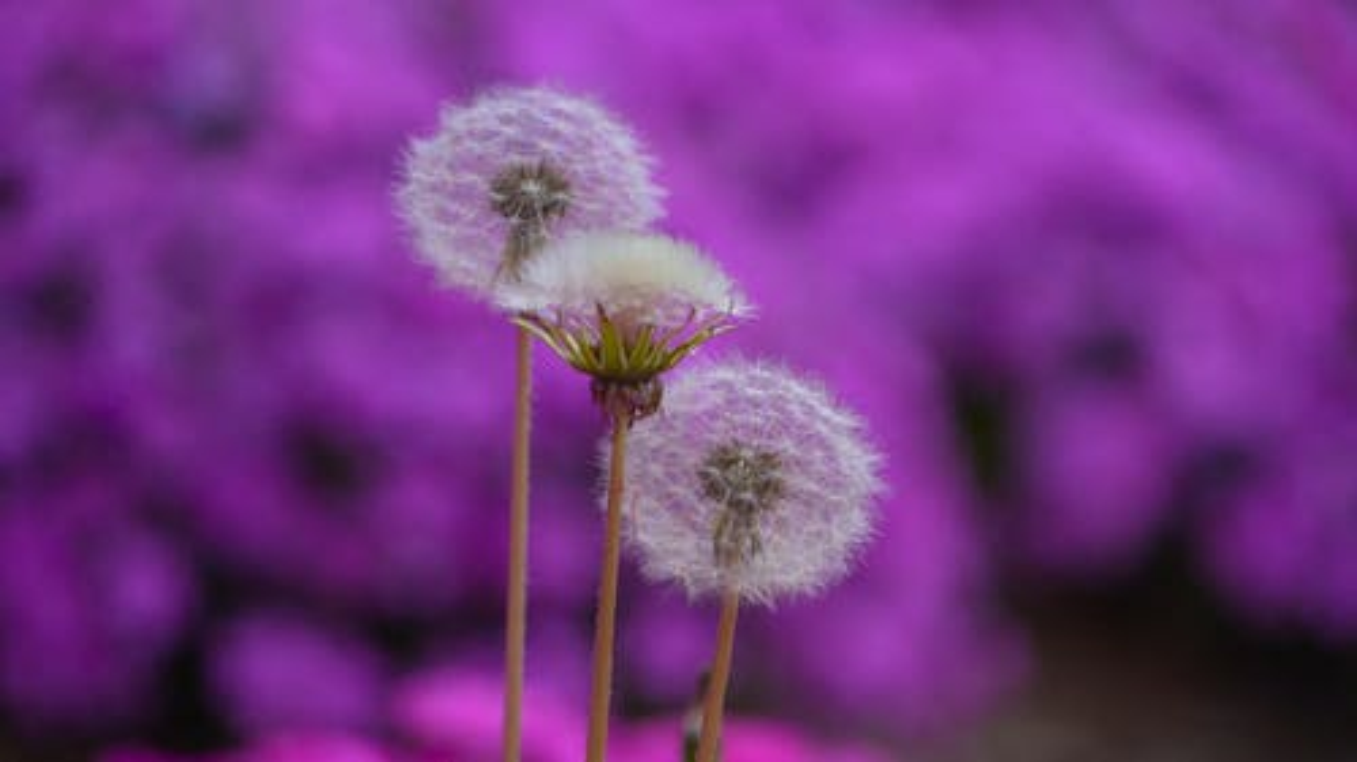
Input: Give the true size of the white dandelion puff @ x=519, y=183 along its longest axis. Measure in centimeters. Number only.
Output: 4.3
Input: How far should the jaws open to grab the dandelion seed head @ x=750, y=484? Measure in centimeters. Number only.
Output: 4.2
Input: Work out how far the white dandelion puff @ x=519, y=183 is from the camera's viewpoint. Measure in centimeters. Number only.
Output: 47.1
